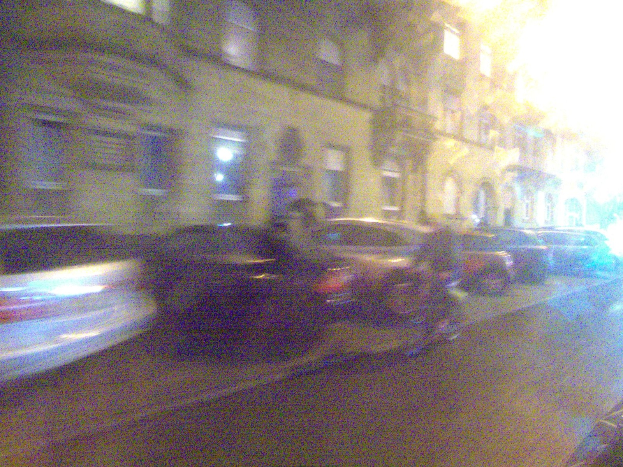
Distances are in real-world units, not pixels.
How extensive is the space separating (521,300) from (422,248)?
443 cm

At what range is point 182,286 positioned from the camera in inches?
199

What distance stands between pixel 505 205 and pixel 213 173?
18.1m

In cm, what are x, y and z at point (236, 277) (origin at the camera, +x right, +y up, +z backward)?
(-94, -53, -486)

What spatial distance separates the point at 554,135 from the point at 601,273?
17.9 m

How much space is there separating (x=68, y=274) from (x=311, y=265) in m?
2.62

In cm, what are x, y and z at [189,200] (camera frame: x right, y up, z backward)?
(-327, 85, -1024)

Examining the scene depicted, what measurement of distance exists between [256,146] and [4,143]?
606cm

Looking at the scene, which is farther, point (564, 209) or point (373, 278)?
point (564, 209)

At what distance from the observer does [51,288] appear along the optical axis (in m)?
2.99

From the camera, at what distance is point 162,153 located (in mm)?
10368

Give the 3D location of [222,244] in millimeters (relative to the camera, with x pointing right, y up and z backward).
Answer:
(-1271, -159, -5474)

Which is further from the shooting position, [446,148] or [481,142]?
[481,142]

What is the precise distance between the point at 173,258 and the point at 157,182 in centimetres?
586

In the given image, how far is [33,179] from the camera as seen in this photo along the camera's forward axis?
8.26 metres

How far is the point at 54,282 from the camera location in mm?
3001

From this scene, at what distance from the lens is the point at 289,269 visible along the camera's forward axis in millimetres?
4736

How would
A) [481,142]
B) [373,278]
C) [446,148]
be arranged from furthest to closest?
[481,142], [446,148], [373,278]

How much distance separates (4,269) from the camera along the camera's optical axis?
2745 mm

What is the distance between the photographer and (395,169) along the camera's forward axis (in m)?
16.8

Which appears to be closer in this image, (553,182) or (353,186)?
(353,186)

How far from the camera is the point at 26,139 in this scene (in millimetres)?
7882

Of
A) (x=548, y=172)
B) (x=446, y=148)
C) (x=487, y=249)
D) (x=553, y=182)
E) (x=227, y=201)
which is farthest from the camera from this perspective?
(x=553, y=182)
